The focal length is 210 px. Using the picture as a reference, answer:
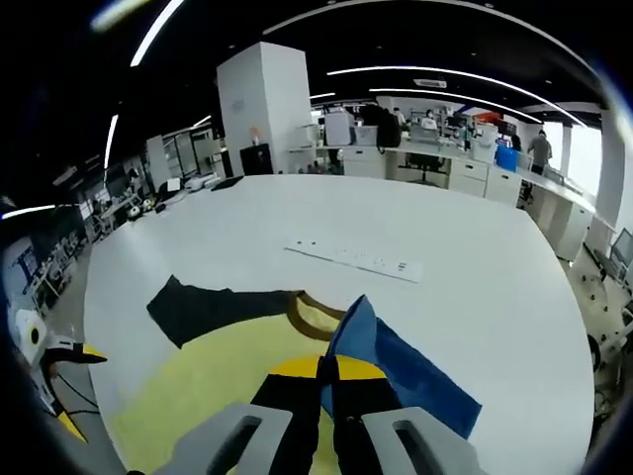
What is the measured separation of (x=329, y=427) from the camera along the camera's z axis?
0.16 m

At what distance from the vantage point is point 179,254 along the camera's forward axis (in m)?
0.51

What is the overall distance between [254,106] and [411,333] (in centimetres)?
328.1

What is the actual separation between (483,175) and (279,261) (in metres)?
2.09

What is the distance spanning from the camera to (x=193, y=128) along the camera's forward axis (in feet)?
14.16

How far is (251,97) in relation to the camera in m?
2.28

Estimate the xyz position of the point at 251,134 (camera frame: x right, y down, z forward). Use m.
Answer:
(-1.043, -1.764, 2.522)

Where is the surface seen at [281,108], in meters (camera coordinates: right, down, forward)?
(-0.625, -2.172, 2.469)

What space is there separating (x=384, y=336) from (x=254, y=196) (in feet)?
2.56

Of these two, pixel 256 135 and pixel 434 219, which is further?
pixel 256 135

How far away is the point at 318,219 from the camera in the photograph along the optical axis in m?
0.58

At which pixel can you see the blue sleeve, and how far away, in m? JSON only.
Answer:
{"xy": [396, 371], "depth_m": 0.214}

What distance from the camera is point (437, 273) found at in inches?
13.93

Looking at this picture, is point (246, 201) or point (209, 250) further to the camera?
point (246, 201)

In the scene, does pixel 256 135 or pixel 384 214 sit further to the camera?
pixel 256 135

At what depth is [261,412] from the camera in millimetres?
55

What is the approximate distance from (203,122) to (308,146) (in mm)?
4540

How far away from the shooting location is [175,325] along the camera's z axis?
0.955 feet
